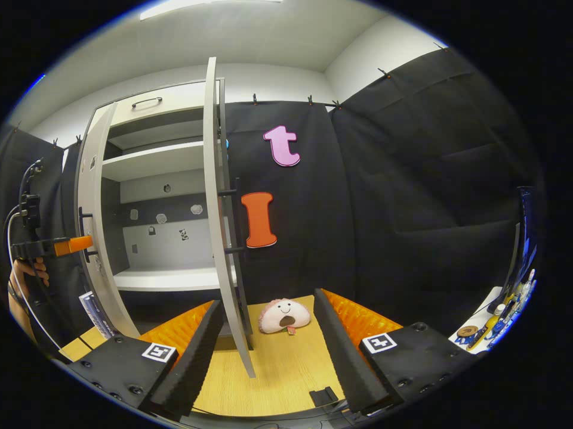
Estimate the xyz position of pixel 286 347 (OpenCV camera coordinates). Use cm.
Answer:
(2.3, 58.8, 57.8)

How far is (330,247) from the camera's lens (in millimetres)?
1070

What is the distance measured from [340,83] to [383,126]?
126.5cm

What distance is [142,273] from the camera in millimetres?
578

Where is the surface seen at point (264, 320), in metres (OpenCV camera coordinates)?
(-0.076, 0.501, 0.678)

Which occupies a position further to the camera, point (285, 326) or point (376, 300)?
point (376, 300)

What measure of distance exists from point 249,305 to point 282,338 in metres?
0.408

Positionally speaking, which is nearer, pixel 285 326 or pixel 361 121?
pixel 285 326

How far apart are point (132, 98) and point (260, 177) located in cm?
80.3

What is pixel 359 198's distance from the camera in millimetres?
1045

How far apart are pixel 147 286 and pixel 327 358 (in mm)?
683

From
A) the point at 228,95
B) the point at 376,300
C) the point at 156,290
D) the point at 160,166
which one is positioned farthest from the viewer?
the point at 228,95

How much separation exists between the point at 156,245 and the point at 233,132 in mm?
836

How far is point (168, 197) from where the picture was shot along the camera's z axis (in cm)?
73.4

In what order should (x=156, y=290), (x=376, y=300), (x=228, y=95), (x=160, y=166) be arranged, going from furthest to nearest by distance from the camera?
(x=228, y=95) > (x=376, y=300) > (x=160, y=166) > (x=156, y=290)

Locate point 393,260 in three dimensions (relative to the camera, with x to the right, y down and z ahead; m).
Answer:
(0.548, 0.252, 0.834)

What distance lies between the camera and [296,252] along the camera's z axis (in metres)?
1.057

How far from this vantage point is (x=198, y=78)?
0.485 metres

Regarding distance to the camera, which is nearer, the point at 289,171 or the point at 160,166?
the point at 160,166

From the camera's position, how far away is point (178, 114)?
48.6 centimetres

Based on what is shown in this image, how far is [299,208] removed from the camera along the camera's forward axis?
107.4cm

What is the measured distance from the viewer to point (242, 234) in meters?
0.995

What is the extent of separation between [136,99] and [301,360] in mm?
1247
